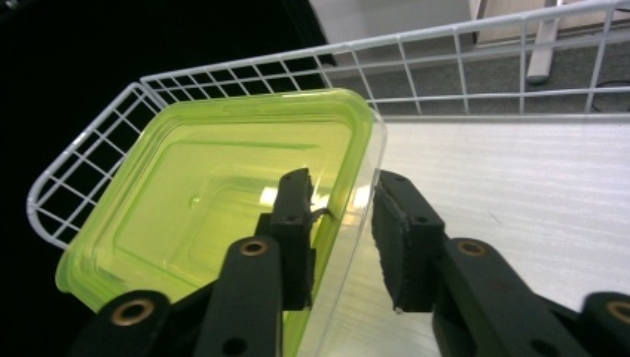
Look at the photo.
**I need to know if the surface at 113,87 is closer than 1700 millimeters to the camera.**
Yes

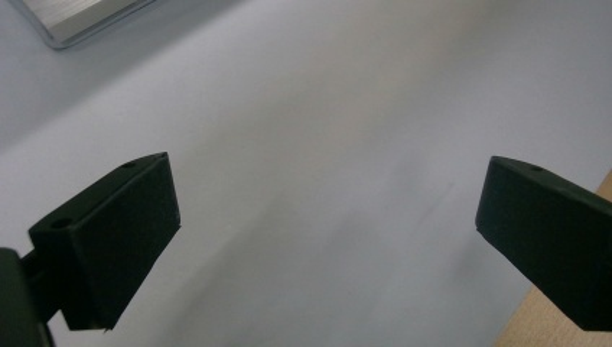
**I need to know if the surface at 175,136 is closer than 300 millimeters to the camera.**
Yes

